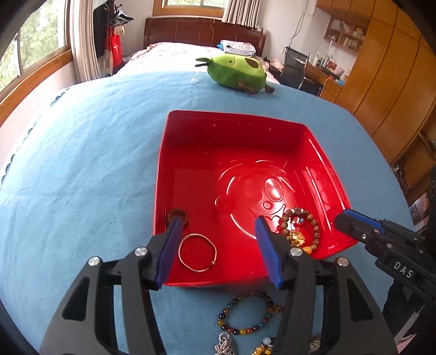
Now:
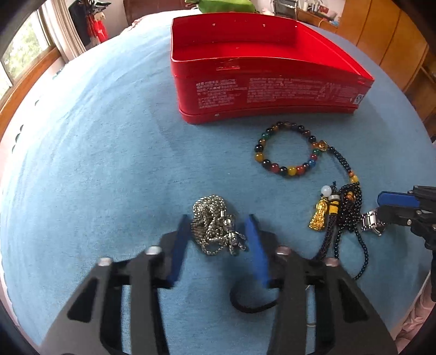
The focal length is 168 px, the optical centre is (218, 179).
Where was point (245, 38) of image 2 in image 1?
[245, 141]
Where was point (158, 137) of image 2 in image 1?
hidden
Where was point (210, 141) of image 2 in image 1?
[184, 304]
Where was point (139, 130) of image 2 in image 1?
hidden
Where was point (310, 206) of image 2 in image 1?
[251, 349]
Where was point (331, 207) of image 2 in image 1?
[267, 351]
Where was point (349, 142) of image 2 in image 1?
hidden
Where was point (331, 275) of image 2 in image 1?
on the gripper
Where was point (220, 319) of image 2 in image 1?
out of view
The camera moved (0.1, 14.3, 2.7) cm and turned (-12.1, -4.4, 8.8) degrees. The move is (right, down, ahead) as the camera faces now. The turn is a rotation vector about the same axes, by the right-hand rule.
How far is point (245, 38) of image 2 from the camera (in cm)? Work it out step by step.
In image 1: (245, 141)
Lens distortion: too large to triangulate
Depth by eye ≈ 24.1 cm
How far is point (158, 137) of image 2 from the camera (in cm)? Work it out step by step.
In image 1: hidden, so can't triangulate
Depth by eye ≈ 14.9 cm
